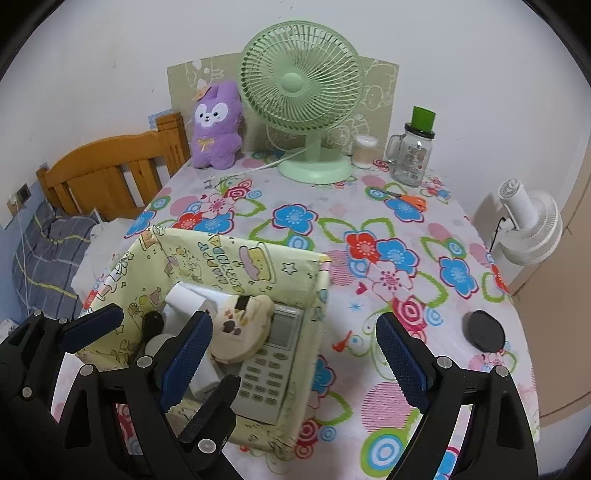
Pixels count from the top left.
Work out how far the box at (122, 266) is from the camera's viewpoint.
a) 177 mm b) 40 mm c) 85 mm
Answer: a)
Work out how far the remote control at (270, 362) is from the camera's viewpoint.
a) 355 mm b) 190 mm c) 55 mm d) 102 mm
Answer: b)
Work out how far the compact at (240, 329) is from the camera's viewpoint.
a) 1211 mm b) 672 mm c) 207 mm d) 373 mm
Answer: c)
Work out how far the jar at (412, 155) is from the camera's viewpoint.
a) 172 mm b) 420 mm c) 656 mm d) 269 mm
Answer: b)
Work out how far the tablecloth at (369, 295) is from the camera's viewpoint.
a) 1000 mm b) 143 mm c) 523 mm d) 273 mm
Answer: d)
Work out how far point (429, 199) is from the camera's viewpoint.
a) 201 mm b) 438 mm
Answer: b)
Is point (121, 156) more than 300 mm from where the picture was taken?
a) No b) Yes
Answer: b)
